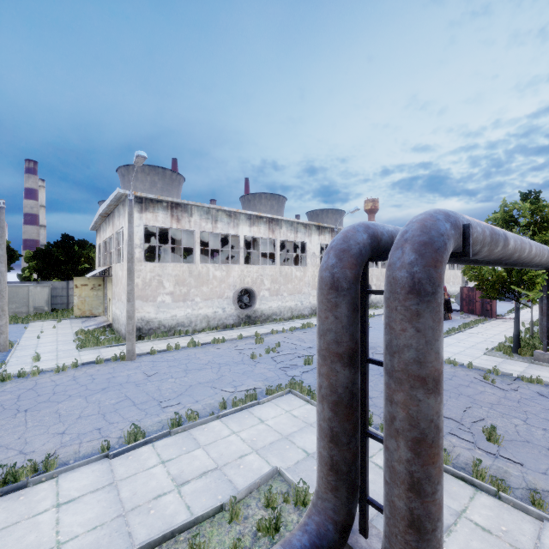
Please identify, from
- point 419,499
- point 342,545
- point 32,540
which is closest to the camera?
point 419,499

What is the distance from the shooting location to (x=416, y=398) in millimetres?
2760

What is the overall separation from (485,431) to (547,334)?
10.5 meters

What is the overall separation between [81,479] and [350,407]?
6461 mm

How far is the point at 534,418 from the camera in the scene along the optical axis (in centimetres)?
873

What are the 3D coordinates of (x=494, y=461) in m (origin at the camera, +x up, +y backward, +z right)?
(-4.57, -6.72, 5.39)

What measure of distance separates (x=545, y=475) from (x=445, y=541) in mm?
3586

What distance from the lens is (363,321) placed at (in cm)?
415

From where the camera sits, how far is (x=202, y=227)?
21.8 metres

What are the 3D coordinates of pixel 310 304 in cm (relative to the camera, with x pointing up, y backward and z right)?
(-316, -2934, 390)

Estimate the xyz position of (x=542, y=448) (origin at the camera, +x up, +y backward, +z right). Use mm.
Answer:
(-4571, -7223, 7053)

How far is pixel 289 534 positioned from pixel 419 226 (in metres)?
4.13

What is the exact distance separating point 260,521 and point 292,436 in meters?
3.09

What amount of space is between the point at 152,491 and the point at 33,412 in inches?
251

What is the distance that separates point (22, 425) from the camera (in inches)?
326

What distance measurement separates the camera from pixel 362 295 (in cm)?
416

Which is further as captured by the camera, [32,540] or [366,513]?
[32,540]

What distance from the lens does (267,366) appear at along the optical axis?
1360cm

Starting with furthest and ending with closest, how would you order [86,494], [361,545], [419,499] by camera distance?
[86,494], [361,545], [419,499]

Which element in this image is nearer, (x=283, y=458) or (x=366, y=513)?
(x=366, y=513)

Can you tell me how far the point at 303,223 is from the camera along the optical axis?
2862 cm

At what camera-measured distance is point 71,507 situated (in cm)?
539
